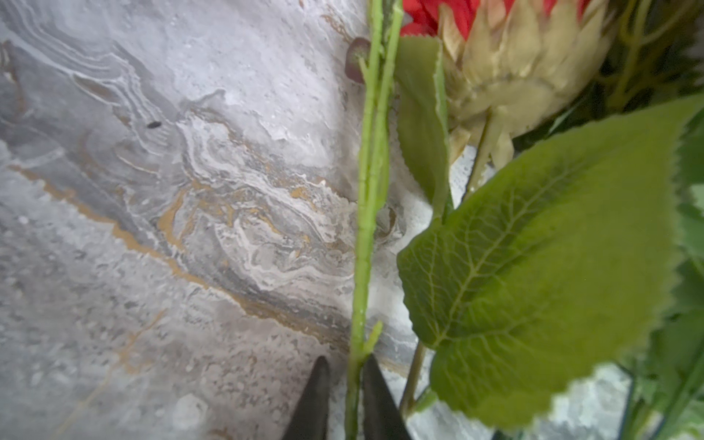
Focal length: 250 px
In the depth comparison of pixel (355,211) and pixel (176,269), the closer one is pixel (176,269).
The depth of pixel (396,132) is 125mm.
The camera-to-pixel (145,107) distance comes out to 96mm.
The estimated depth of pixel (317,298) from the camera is 103mm.
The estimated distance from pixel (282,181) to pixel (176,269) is 50mm.
